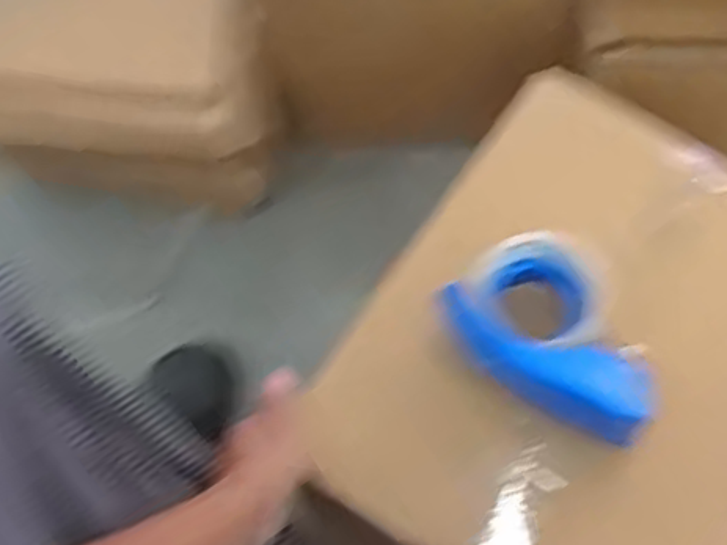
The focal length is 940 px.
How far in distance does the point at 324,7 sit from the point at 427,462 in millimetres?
454

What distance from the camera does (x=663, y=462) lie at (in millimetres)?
655

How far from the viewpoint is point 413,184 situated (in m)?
1.040

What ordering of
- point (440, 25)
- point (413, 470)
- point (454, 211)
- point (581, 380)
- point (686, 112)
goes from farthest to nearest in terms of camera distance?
point (440, 25) → point (686, 112) → point (454, 211) → point (413, 470) → point (581, 380)

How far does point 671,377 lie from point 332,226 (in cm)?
46.6

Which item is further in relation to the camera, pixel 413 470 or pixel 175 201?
pixel 175 201

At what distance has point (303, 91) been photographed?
0.954m

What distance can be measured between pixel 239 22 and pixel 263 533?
21.18 inches

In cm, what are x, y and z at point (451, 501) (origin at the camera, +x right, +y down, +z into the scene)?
(6.2, 16.2, 66.3)

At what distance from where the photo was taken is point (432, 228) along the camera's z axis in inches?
29.15

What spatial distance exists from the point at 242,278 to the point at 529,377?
1.585 feet

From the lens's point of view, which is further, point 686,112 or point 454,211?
point 686,112

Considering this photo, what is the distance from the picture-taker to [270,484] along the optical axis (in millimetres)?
612

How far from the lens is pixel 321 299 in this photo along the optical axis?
3.406 feet

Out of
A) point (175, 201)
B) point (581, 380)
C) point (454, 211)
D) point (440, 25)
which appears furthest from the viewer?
point (175, 201)

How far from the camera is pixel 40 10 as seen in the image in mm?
883

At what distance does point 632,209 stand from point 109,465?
0.429 metres

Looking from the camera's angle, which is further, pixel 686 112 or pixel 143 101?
pixel 143 101

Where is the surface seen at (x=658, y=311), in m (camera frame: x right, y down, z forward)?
(0.225, 0.030, 0.700)

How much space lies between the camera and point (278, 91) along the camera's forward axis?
954 millimetres

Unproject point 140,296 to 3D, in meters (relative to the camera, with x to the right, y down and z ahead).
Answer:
(-0.239, 0.025, 1.028)

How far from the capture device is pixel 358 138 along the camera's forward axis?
1020mm

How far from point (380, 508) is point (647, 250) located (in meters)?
0.284
